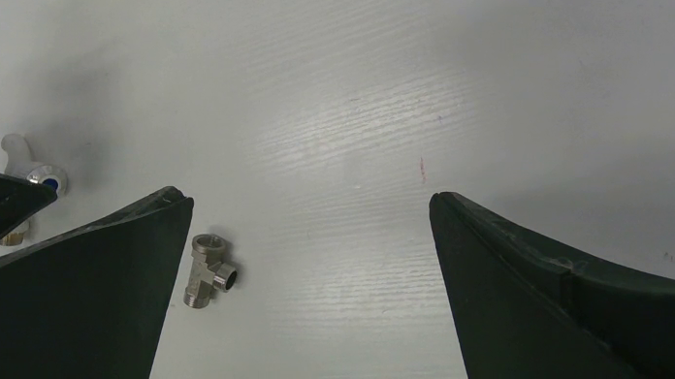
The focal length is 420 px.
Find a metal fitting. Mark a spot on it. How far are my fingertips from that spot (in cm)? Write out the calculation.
Where the fingertips would meet: pixel (308, 196), depth ≈ 14.9 cm
Metal fitting: pixel (211, 272), depth ≈ 31.6 cm
Ahead = object depth - fingertip depth = 31.6 - 14.9 = 16.7 cm
Right of the fingertips ≈ -7.6 cm
Down from the fingertips ≈ 7.9 cm
Distance = sqrt(ahead^2 + right^2 + down^2) = sqrt(16.7^2 + (-7.6)^2 + 7.9^2) = 20.0 cm
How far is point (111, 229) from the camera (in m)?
0.10
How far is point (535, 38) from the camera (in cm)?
24.5
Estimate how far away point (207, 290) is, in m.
0.33
